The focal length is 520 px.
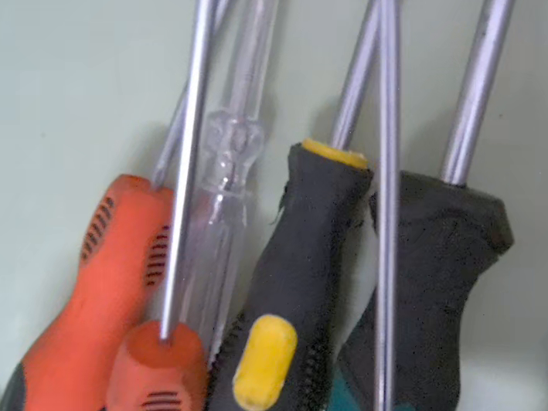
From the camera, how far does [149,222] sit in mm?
125

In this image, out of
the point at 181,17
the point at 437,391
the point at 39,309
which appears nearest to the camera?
the point at 437,391

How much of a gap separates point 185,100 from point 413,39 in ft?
0.17

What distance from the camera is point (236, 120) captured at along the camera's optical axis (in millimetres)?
126

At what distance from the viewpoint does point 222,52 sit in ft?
0.41

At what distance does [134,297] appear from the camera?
12.6cm

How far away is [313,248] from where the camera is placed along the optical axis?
111 mm

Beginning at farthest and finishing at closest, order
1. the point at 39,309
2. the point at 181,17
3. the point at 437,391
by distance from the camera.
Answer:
the point at 39,309, the point at 181,17, the point at 437,391

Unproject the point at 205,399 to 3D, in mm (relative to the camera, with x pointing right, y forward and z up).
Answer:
(-14, 116, -39)

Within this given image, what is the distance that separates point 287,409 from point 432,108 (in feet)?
0.23

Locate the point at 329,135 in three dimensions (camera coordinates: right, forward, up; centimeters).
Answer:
(1.3, 12.0, 1.5)

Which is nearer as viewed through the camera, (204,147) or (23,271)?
(204,147)

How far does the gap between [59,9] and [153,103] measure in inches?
1.11

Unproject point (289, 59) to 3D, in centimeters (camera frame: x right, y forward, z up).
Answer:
(0.5, 12.1, 3.0)

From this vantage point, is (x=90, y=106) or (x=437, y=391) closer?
(x=437, y=391)

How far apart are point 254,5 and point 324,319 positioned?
0.07 meters

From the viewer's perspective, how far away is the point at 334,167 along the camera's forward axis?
0.11 m

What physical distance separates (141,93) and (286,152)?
0.118ft

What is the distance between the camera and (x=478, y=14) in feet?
0.35

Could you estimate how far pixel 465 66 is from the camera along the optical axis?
0.11 m

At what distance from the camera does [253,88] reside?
0.12m

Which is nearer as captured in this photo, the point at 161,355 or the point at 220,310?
the point at 161,355
